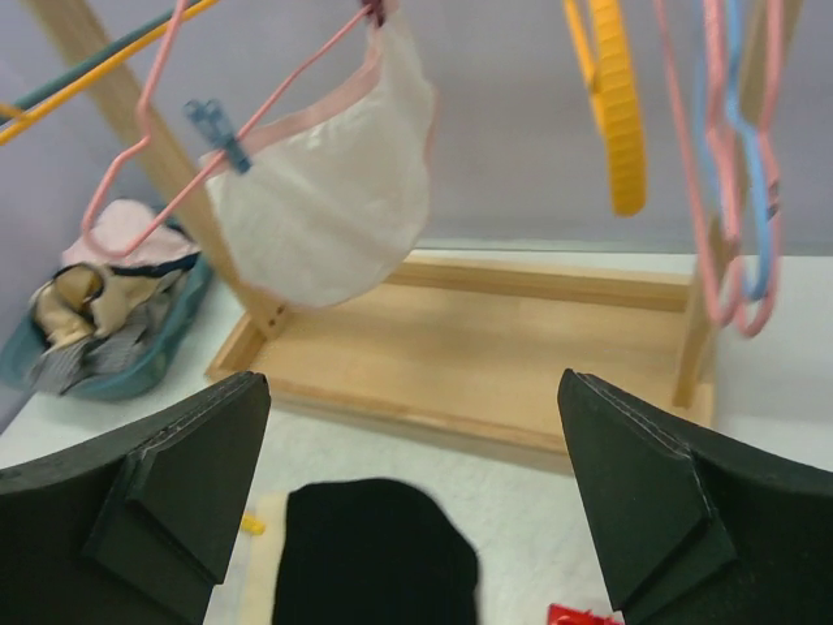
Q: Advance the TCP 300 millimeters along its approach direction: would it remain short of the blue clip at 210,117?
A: No.
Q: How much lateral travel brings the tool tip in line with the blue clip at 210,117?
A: Left by 12.9 centimeters.
